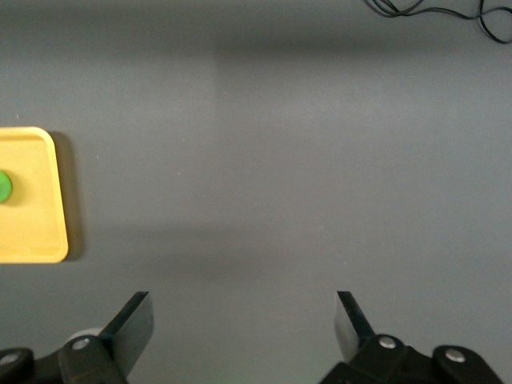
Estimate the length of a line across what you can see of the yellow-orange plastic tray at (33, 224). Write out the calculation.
True size ≈ 27.0 cm
Edges: (33, 262), (34, 127)
Size in pixels = √((34 − 33)² + (262 − 127)²) = 135 px
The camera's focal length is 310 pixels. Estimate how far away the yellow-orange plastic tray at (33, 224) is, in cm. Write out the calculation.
Distance = focal length × true size / size in pixels = 310 × 27.0 / 135 = 62.0 cm
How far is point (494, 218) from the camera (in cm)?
57.0
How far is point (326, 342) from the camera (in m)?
0.636
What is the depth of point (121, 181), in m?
0.602
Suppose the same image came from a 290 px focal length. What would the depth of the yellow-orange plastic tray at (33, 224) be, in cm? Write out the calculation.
Distance = focal length × true size / size in pixels = 290 × 27.0 / 135 = 58.0 cm
